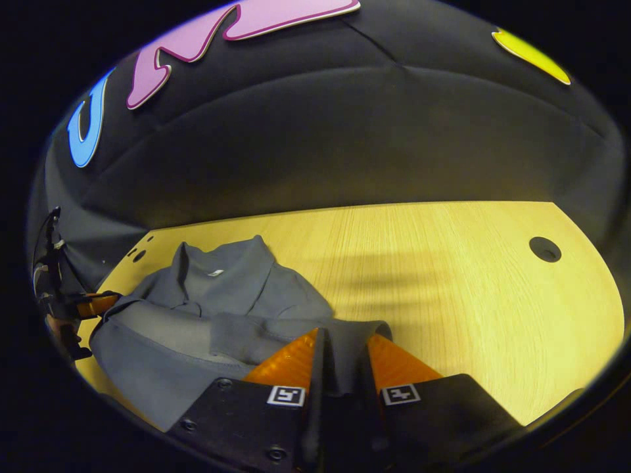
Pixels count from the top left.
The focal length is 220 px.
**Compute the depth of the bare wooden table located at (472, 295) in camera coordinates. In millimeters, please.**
150

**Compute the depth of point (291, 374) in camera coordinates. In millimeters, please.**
79

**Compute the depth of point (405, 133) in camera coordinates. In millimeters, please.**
213

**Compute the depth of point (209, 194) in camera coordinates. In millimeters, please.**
358

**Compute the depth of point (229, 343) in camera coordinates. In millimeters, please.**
168

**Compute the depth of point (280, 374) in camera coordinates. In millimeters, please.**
78

